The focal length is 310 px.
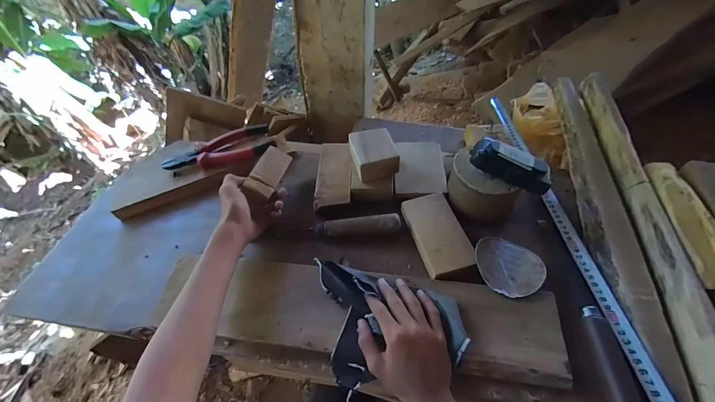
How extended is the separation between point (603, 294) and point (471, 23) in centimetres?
208.6

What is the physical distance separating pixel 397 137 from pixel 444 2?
1.514 meters

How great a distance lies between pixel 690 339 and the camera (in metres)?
0.339

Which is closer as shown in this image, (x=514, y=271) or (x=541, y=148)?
(x=514, y=271)

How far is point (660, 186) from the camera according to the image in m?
0.454

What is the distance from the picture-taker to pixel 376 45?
2.222m

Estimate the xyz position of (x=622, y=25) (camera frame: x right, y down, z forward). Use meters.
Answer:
(1.412, -0.937, 1.671)

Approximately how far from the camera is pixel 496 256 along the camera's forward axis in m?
0.431

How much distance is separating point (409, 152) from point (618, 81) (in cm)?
159.1

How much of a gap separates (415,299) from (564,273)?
208 millimetres

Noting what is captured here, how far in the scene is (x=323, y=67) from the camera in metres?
0.714

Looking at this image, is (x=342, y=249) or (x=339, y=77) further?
(x=339, y=77)

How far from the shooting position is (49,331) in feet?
6.285

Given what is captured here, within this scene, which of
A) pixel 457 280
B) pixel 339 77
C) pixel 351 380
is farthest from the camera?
pixel 339 77

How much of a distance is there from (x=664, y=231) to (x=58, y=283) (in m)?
0.828

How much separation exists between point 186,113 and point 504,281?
2.142 feet

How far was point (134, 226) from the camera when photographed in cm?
49.4

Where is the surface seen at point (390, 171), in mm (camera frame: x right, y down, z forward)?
(50, -46, 480)

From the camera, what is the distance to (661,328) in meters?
0.349

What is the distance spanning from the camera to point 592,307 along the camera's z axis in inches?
14.70

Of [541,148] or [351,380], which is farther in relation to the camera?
[541,148]

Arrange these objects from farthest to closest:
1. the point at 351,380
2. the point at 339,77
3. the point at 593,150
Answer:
1. the point at 339,77
2. the point at 593,150
3. the point at 351,380

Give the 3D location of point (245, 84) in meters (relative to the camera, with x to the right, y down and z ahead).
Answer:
(-0.309, -0.321, 0.867)
